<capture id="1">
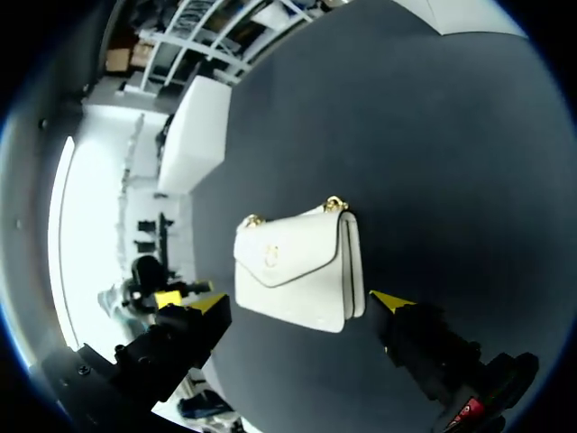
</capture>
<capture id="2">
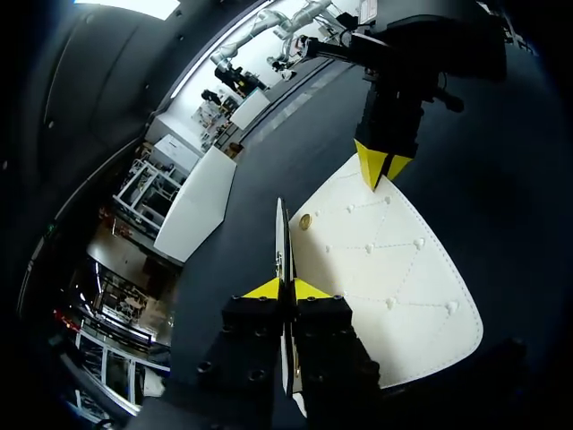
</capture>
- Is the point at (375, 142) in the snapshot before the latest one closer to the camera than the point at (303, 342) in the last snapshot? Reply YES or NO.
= NO
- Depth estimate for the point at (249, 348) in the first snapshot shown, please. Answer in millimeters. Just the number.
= 389
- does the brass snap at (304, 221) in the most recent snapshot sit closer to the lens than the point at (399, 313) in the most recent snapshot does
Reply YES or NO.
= NO
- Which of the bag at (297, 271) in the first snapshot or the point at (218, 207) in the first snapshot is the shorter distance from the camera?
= bag at (297, 271) in the first snapshot
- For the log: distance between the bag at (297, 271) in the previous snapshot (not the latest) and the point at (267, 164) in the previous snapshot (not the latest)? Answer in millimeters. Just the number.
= 229
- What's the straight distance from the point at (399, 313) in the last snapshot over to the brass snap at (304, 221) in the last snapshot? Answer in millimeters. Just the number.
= 137
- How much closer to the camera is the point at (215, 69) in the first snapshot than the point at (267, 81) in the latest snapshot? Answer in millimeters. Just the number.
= 2890
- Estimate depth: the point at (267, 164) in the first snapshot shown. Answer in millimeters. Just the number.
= 355
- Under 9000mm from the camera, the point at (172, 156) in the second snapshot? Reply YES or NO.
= YES
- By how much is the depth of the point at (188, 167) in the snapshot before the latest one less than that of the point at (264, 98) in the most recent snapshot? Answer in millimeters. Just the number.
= 810
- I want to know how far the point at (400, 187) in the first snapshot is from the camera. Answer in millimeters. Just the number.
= 194
